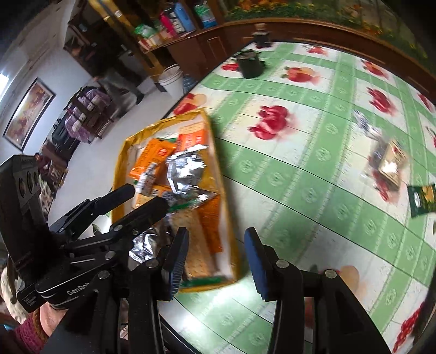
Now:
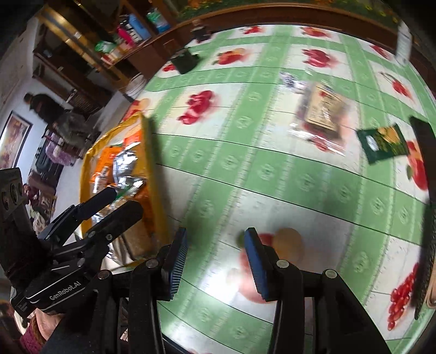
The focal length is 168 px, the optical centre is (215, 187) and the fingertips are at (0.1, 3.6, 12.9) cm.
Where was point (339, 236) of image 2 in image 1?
[382, 275]
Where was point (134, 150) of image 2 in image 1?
[200, 155]
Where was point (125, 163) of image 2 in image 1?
[188, 168]
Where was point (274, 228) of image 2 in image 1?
[341, 264]
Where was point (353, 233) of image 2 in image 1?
[391, 274]
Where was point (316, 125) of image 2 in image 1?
[384, 176]
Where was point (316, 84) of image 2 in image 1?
[392, 138]
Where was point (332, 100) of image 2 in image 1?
[401, 158]
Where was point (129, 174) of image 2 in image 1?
[194, 183]
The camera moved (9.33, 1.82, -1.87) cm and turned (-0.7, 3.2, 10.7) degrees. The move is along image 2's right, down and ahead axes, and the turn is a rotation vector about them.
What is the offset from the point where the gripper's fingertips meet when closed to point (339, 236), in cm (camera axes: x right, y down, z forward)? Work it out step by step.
Same point in image 1: (382, 275)
Lens distortion: too large to triangulate
Depth by eye ≈ 13.8 cm
Right of the camera ≈ 13.3 cm
Down from the camera ≈ 5.2 cm
Offset = (right, down, depth) − fingertips = (13.3, 5.2, 13.8) − (0.1, 3.6, 12.9) = (13.2, 1.6, 0.9) cm
Would closing now pinch that exact spot? no
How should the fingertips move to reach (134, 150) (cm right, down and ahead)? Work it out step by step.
Same point in image 1: (200, 155)
Lens distortion: too large to triangulate
Depth by eye ≈ 25.2 cm
Right of the camera ≈ -13.5 cm
Down from the camera ≈ -6.2 cm
Offset = (right, down, depth) − fingertips = (-13.5, -6.2, 25.2) − (0.1, 3.6, 12.9) = (-13.6, -9.8, 12.3) cm
Would closing now pinch that exact spot? no
